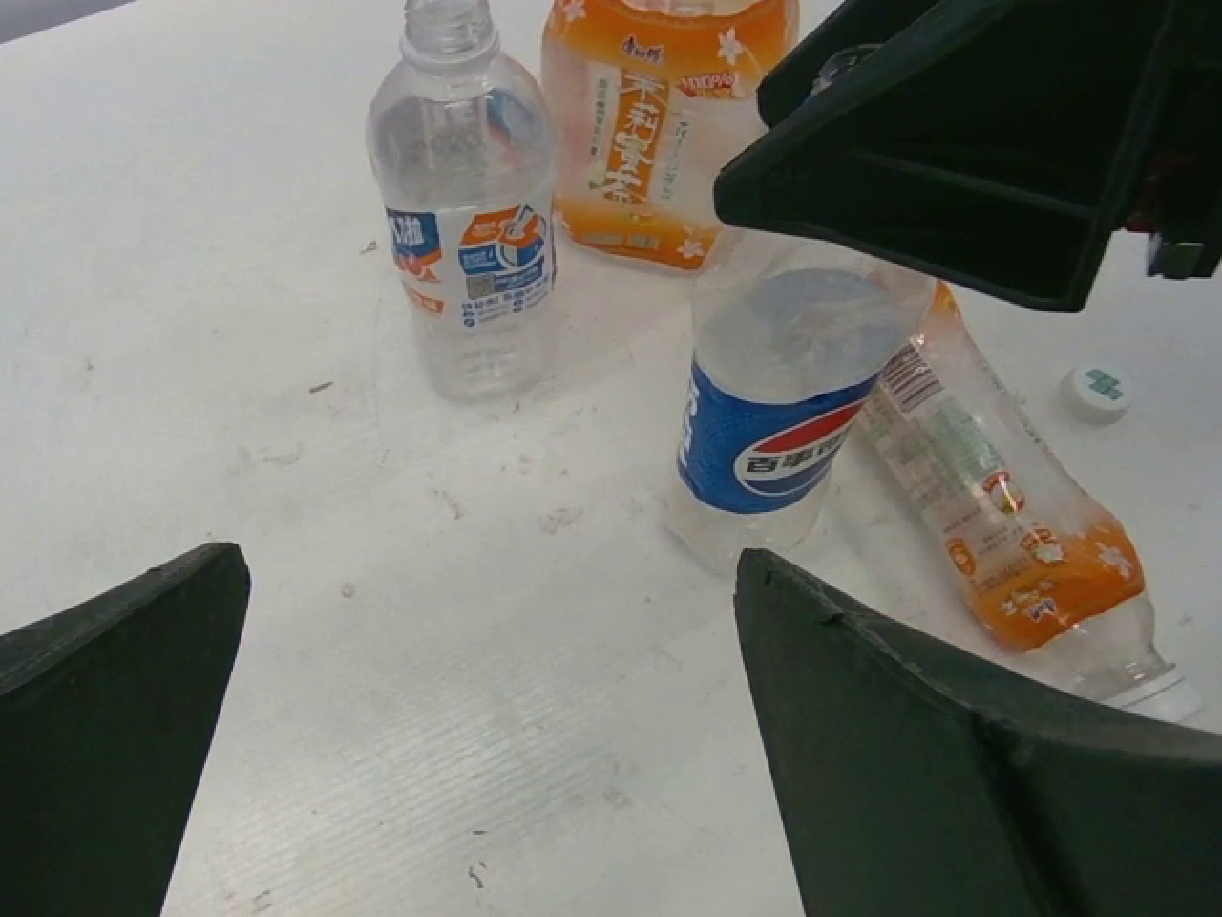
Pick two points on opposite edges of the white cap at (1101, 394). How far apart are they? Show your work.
Physical size ≈ 3.2 cm
Endpoints: (1062, 394), (1131, 394)
Apparent size = 1131 − 1062 = 69 px
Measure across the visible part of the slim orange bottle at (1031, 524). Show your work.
Physical size ≈ 5.8 cm
Endpoints: (956, 580), (1080, 489)
Apparent size = √((1080 − 956)² + (580 − 489)²) = 154 px
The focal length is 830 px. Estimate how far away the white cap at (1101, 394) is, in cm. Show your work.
Distance from the camera = focal length × physical size ÷ apparent size = 830 × 3.2 ÷ 69 = 38.5 cm
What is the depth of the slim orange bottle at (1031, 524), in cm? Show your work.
Distance from the camera = focal length × physical size ÷ apparent size = 830 × 5.8 ÷ 154 = 31.3 cm
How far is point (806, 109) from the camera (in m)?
0.170
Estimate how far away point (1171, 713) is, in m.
0.299
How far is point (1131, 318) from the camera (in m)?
0.425
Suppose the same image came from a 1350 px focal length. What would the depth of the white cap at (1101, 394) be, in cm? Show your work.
Distance from the camera = focal length × physical size ÷ apparent size = 1350 × 3.2 ÷ 69 = 62.6 cm
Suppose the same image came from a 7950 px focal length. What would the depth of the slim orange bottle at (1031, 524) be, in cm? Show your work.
Distance from the camera = focal length × physical size ÷ apparent size = 7950 × 5.8 ÷ 154 = 299.4 cm
